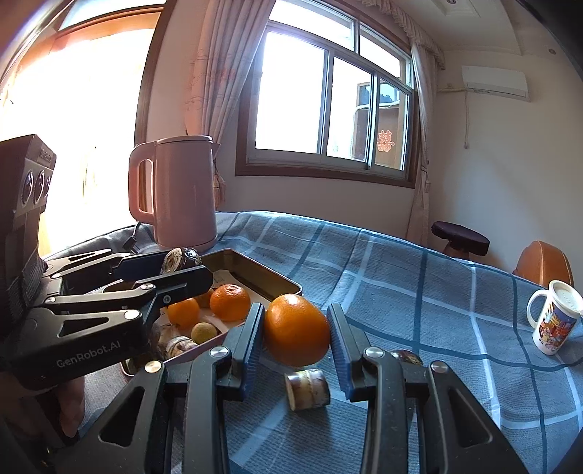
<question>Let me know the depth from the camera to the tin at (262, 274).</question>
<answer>Depth: 11.3 inches.</answer>
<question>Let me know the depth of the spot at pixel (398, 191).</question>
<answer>Depth: 75.7 inches.</answer>
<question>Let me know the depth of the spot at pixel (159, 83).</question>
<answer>Depth: 27.4 inches.</answer>
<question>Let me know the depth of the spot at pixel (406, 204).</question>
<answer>Depth: 80.9 inches.</answer>
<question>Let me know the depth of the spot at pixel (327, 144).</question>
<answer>Depth: 55.4 inches.</answer>
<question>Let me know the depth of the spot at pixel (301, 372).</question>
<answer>Depth: 6.2 inches.</answer>
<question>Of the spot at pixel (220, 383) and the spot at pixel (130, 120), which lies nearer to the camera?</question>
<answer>Going with the spot at pixel (220, 383).</answer>
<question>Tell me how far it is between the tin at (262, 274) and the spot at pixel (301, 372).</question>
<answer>6.0 inches</answer>
